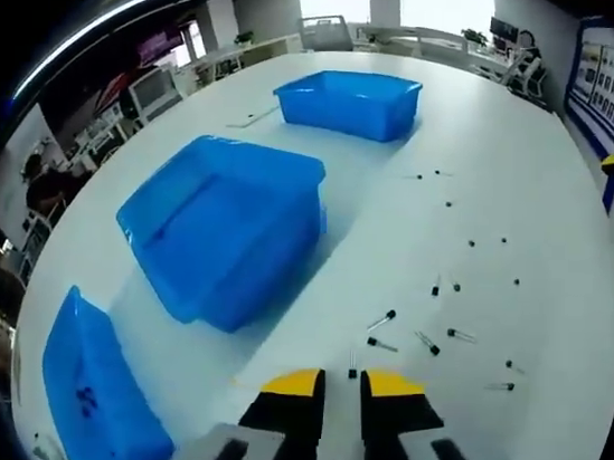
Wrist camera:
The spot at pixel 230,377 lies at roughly 0.119 m from the camera.
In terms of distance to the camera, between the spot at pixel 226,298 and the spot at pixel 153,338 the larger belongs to the spot at pixel 153,338.
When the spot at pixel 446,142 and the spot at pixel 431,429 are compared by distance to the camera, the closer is the spot at pixel 431,429.
